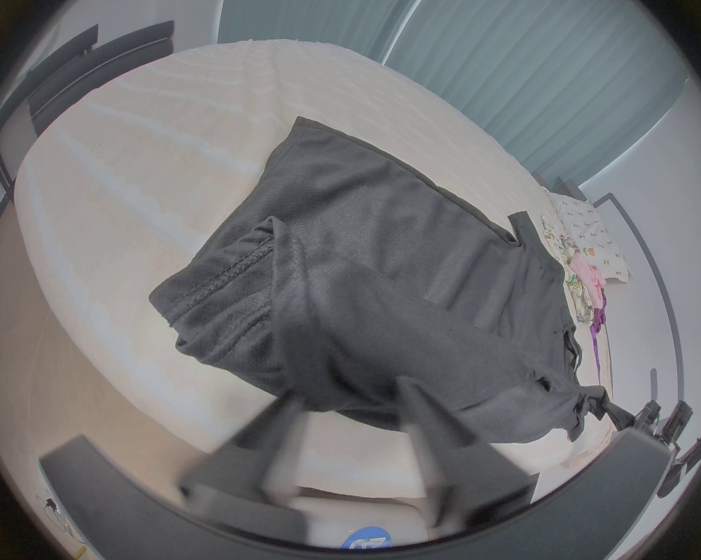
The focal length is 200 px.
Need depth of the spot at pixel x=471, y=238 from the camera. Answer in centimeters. 20.7 centimeters
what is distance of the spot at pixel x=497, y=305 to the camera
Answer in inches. 7.0 inches
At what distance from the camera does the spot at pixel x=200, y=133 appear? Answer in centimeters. 13.9 centimeters
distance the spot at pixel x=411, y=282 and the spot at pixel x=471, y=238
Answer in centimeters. 12.3 centimeters
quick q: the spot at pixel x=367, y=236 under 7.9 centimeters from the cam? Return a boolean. false
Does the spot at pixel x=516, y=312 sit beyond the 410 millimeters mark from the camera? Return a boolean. false
